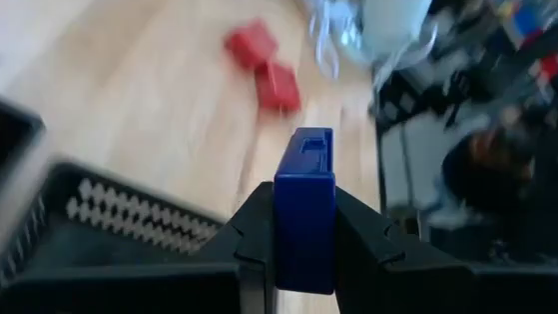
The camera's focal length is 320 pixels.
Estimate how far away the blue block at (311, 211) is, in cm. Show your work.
Real span ≈ 1.6 cm
Edge pixels: (273, 211), (335, 211)
Span in the image = 335 - 273 = 62 px
Depth = focal length * real span / span in the image = 320 * 1.6 / 62 = 8.3 cm
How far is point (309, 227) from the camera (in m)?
0.083
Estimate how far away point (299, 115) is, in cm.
41.8
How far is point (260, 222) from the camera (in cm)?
7.6
